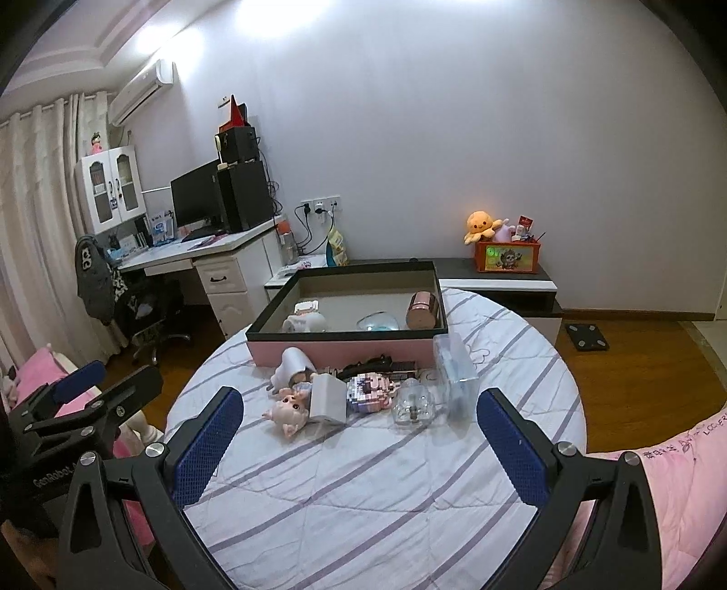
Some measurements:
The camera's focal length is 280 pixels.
(1) Distance of the spot at [544, 218] from the lens? Roughly is fine.
Solution: 1.2 m
(2) Judging by depth only, is the spot at [354, 161] nearer to the viewer than the spot at [478, 155]? Return a boolean.
Solution: False
(3) Camera-to-spot at [266, 188] range? Roughly is fine.
Solution: 1.5 m
(4) Tell me the distance from the camera to the spot at [572, 161]. Roughly is fine.
Solution: 1.0 m
(5) Tell me how far into the scene the spot at [559, 114] sits, measured from the camera. Roughly is fine.
Solution: 0.9 m
